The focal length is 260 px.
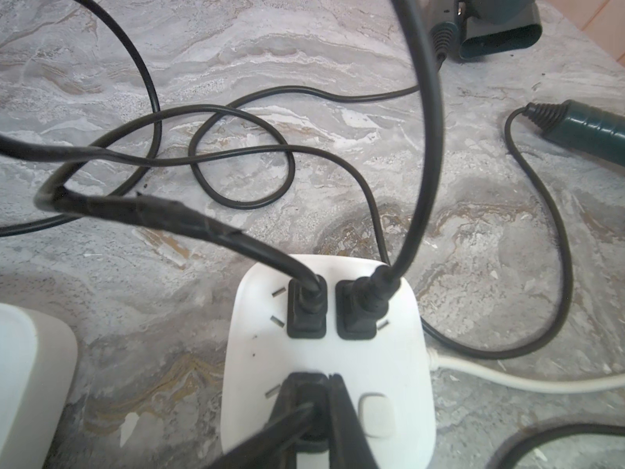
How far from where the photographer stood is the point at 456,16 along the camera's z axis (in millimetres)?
279

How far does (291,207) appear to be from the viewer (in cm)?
18.7

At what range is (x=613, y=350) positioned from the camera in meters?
0.176

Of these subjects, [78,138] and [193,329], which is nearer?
[193,329]

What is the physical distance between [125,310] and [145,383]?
0.039 m

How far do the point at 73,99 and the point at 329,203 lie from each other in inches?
8.18

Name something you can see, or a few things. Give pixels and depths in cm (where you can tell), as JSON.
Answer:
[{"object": "white power strip", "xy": [253, 366], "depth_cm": 11.4}, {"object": "black plug", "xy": [309, 386]}]

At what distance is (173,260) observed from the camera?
16.0 cm

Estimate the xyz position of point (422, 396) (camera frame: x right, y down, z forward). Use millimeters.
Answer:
(52, 71, 122)

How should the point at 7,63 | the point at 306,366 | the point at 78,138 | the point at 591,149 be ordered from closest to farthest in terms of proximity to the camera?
the point at 306,366
the point at 78,138
the point at 7,63
the point at 591,149

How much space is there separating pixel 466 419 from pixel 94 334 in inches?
8.15

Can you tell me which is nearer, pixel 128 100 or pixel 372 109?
pixel 128 100

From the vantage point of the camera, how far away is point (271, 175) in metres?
0.196

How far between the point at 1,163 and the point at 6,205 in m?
0.033

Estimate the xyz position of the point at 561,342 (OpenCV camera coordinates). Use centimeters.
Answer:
(16.5, 6.7, 17.3)

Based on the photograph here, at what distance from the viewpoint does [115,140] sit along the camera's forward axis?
0.190 meters

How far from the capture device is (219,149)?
200 millimetres

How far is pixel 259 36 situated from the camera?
0.873 feet
